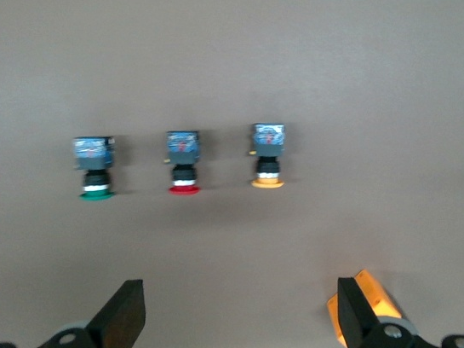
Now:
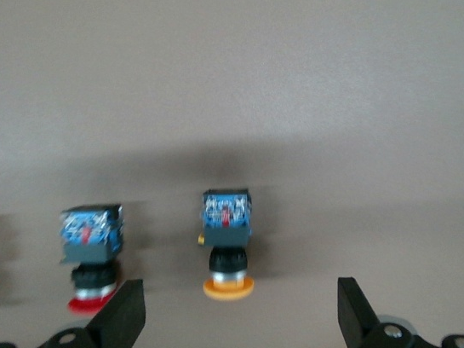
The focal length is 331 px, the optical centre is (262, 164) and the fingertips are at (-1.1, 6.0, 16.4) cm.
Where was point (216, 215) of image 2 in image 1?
[263, 137]
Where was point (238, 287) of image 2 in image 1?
[274, 182]
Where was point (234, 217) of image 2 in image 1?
[274, 139]
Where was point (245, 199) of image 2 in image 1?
[282, 128]
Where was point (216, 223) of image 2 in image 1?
[263, 142]
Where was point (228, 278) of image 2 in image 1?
[268, 176]
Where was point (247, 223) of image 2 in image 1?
[282, 143]
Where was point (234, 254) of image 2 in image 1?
[272, 162]
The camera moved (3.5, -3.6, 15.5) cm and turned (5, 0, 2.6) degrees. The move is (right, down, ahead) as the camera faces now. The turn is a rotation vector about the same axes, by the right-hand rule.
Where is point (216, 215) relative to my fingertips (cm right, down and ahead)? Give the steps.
In image 1: (263, 137)
Lens distortion: small
With the camera's turn undone = (263, 137) rotated by (-5, 0, -2.6) degrees = (262, 166)
Disparity in y = 166 - 215 = -49 px
Pixels from centre = 166 - 164 = 2 px
Depth = (focal length * move down - pixels from centre * move ahead) / disparity = (331 * (-3.6) - 2 * 15.5) / (-49) = (-1191.6 - 31) / (-49) = -1222.6 / (-49) = 25.0 cm
Right of the camera = (x - centre x) * depth / focal length = (216 - 262) * 25.0 / 331 = -3.5 cm
Down from the camera = (y - centre y) * depth / focal length = (215 - 164) * 25.0 / 331 = 3.9 cm
From the fingertips = (right, down, depth) - fingertips = (-3.5, 3.9, 25.0) - (-1.1, 6.0, 16.4) = (-2.4, -2.1, 8.6) cm
Would closing now pinch that exact spot? no
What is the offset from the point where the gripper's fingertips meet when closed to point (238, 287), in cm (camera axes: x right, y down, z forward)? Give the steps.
In image 1: (274, 182)
Lens distortion: small
With the camera's turn undone = (274, 182) rotated by (-5, 0, -2.6) degrees = (276, 211)
Disparity in y = 211 - 287 = -76 px
Pixels from centre = 211 - 164 = 47 px
Depth = (focal length * move down - pixels from centre * move ahead) / disparity = (331 * (-3.6) - 47 * 15.5) / (-76) = (-1191.6 - 728.5) / (-76) = -1920.1 / (-76) = 25.3 cm
Right of the camera = (x - centre x) * depth / focal length = (238 - 262) * 25.3 / 331 = -1.8 cm
Down from the camera = (y - centre y) * depth / focal length = (287 - 164) * 25.3 / 331 = 9.4 cm
From the fingertips = (right, down, depth) - fingertips = (-1.8, 9.4, 25.3) - (-1.1, 6.0, 16.4) = (-0.7, 3.4, 8.9) cm
Would closing now pinch that exact spot? no
